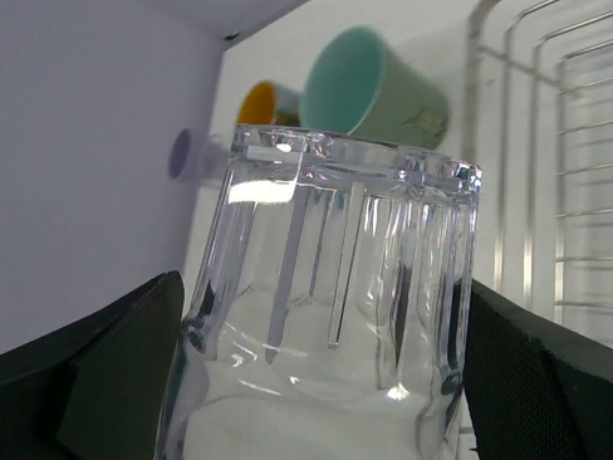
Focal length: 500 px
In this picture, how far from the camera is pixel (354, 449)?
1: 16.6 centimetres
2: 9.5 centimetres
2
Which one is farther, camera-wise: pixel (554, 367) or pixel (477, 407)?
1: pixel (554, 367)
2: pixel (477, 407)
2
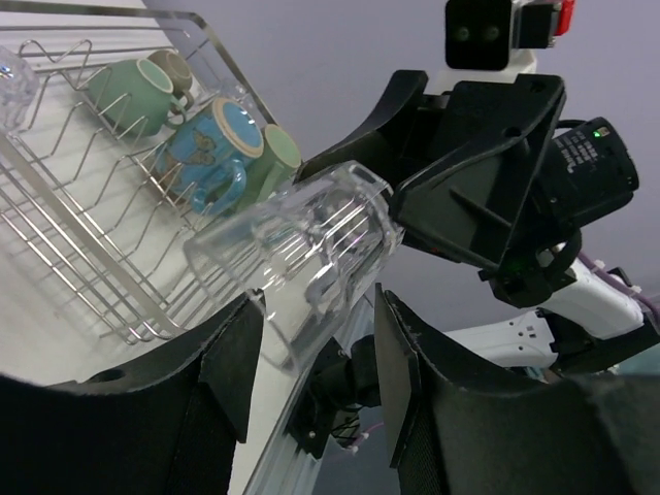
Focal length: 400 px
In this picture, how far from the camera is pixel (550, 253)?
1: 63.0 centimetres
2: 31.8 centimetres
2
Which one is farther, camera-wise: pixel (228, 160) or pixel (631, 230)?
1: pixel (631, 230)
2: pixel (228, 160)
1
